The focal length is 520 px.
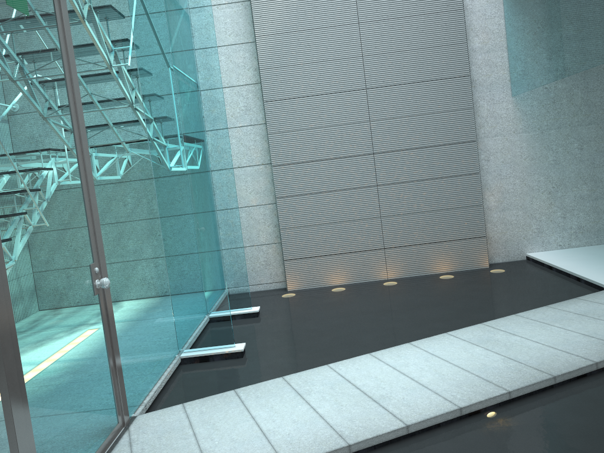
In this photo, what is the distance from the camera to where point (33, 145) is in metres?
1.99

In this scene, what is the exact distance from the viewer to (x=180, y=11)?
3311mm

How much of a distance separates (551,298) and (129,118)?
3.21 meters

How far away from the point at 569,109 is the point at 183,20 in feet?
12.7

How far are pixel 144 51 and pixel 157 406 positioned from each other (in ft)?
7.05

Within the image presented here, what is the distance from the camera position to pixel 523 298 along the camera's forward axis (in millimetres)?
3968

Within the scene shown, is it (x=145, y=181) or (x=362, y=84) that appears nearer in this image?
(x=145, y=181)

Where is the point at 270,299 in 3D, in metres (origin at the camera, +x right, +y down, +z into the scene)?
(-0.30, 0.86, 4.90)

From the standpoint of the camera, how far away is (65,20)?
2.36 meters

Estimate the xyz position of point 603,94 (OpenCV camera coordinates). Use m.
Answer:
(2.96, -1.12, 5.14)

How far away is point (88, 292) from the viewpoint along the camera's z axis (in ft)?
7.52

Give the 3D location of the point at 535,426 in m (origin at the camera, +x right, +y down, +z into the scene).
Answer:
(0.96, 0.90, 2.16)

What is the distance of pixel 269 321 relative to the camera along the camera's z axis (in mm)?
4180

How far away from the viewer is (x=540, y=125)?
5176 mm

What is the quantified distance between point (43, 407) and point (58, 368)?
0.54 feet

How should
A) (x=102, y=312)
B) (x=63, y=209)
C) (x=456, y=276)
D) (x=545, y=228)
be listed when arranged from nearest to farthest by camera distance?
(x=63, y=209) < (x=102, y=312) < (x=456, y=276) < (x=545, y=228)

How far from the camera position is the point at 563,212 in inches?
206

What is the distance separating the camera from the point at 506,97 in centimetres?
516

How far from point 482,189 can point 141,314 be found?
3.66 m

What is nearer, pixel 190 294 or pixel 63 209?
pixel 63 209

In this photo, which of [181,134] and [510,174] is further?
[510,174]

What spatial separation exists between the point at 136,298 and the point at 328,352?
4.08ft

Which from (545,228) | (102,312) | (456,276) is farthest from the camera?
(545,228)
